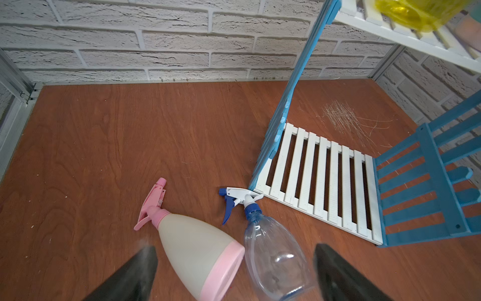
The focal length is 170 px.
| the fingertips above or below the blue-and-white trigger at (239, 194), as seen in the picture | below |
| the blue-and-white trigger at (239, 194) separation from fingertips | 243 mm |
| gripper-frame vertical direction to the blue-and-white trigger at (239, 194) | down |
